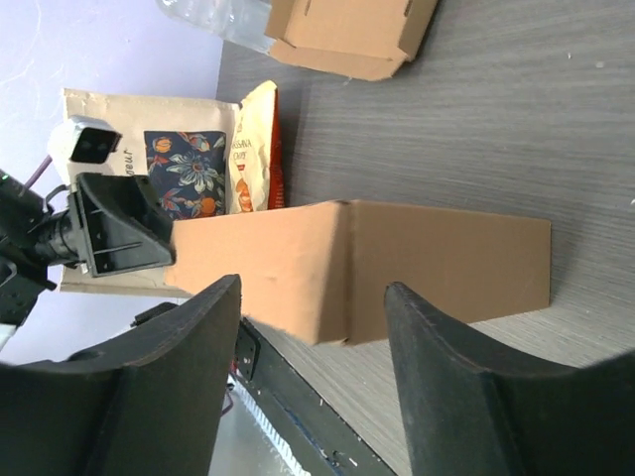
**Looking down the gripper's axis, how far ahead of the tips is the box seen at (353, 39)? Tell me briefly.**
Approx. 14.6 inches.

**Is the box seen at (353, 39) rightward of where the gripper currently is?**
yes

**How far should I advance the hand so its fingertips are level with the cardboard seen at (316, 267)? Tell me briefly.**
Roughly 0.5 inches ahead of the tips.

